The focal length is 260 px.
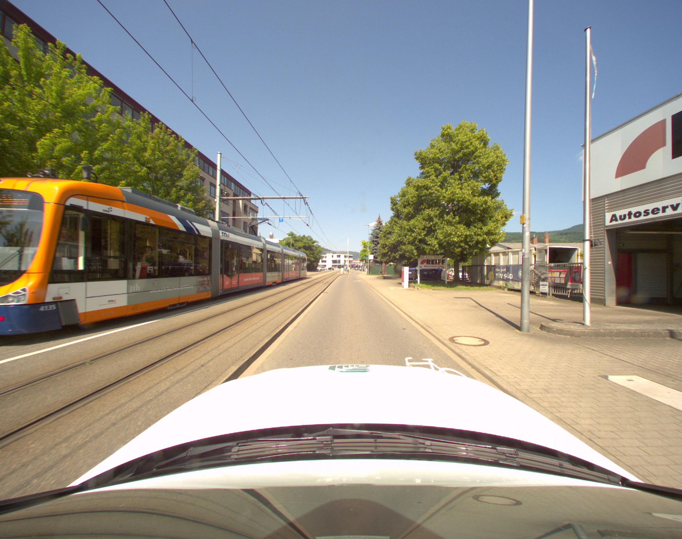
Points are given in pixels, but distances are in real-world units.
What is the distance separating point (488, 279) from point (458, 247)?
364 cm

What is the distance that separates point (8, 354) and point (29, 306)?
1.25 meters

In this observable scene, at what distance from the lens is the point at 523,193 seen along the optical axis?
5.79 m

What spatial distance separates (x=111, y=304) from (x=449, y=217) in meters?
16.0

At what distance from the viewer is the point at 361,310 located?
9071 mm

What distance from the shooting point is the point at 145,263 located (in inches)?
265

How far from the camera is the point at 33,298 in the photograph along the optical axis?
4.66 m

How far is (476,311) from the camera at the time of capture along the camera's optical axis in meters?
8.47

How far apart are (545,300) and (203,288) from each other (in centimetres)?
1428

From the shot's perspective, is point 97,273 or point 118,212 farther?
point 118,212

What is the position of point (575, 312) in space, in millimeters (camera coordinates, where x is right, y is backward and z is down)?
(7389, -8229, 1419)

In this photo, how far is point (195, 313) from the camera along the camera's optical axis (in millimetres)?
7390

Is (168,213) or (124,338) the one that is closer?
(124,338)

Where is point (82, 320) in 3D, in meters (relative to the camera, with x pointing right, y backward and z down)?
(-5.33, -5.17, 1.06)

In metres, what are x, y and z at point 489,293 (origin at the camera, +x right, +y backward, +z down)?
(8.06, -14.38, 1.41)

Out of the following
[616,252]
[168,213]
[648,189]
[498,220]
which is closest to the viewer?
[168,213]

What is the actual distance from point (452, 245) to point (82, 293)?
52.5ft

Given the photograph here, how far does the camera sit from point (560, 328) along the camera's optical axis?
5.45m

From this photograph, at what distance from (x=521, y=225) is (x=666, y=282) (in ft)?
35.3

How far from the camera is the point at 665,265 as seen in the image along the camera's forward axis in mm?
10704

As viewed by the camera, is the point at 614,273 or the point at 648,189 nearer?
the point at 648,189

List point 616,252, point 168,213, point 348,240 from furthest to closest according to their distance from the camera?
point 348,240 → point 616,252 → point 168,213

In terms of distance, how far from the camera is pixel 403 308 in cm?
935
